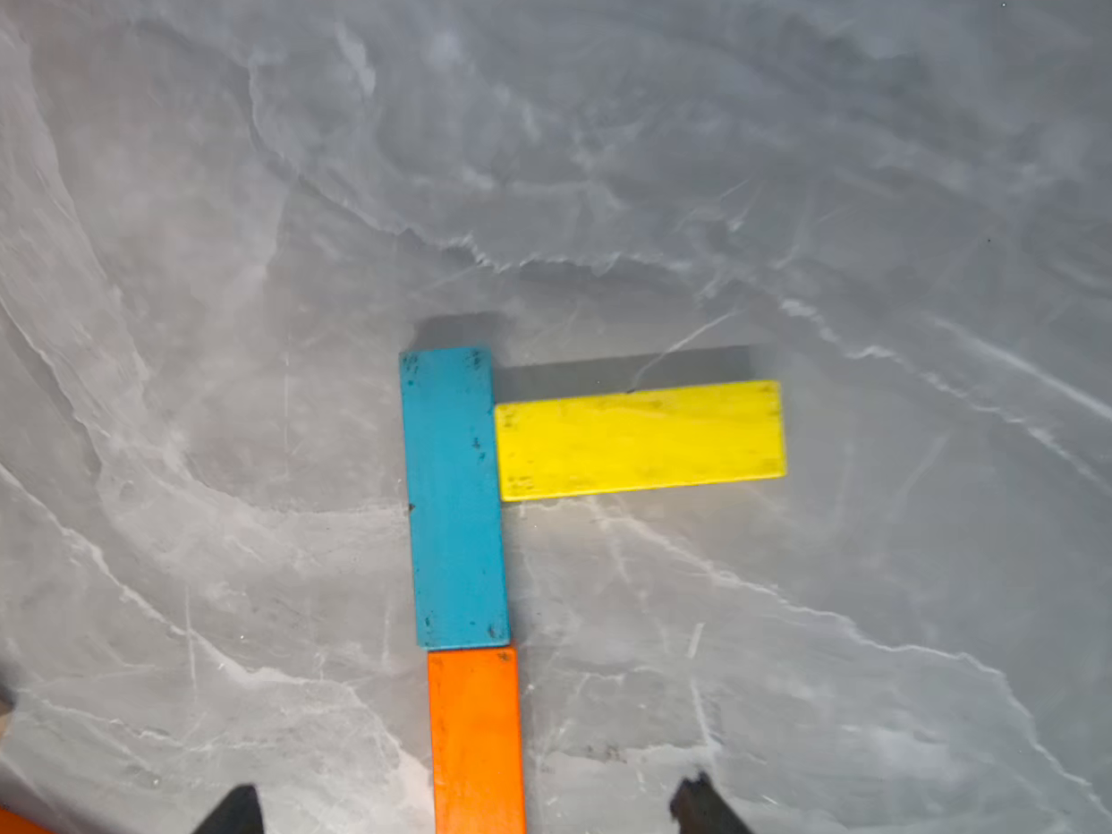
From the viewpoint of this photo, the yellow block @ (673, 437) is 19.2 centimetres away.
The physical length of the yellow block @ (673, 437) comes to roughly 9.0 centimetres.
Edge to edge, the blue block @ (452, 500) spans 2.9 centimetres.
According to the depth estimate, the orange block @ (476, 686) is 19.3 centimetres from the camera.
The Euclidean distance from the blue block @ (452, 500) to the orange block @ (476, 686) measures 5.6 centimetres.
